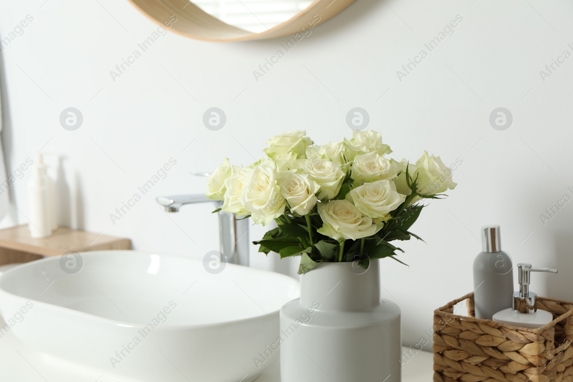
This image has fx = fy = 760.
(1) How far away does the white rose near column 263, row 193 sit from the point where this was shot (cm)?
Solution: 78.6cm.
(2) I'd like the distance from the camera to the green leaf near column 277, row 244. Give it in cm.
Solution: 85.9cm.
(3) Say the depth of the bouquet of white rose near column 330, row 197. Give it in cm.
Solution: 80.1cm.
